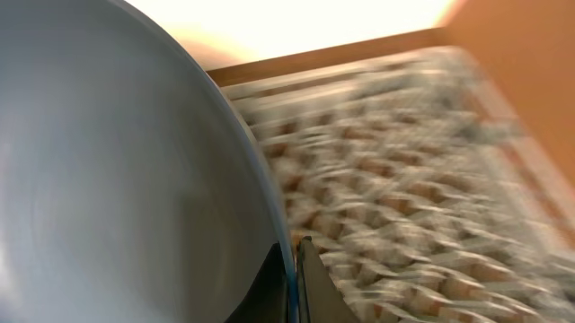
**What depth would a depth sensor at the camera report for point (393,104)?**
43.0 cm

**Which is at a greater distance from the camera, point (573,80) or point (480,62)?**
Point (480,62)

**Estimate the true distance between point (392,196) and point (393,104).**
13.7 cm

